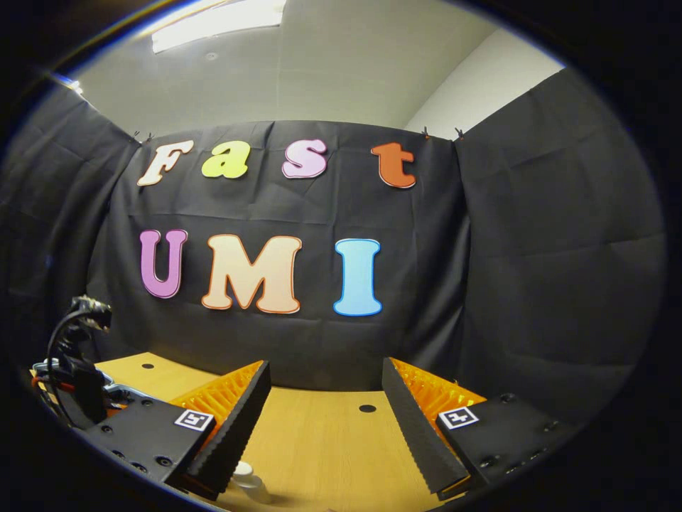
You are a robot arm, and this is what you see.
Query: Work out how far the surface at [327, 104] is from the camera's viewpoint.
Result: The surface at [327, 104] sits about 193.7 cm away.
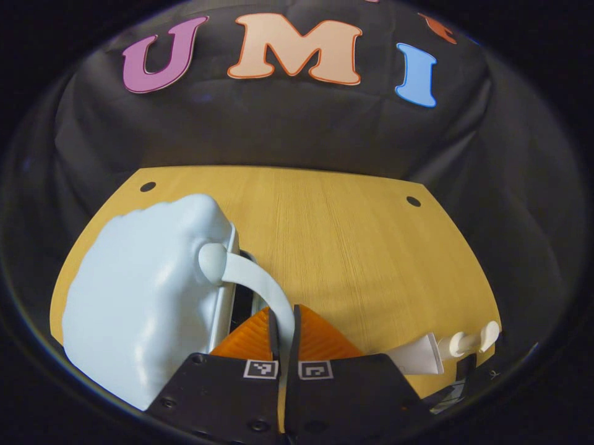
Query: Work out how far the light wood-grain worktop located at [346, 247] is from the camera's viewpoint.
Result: The light wood-grain worktop located at [346, 247] sits about 40.4 cm away.
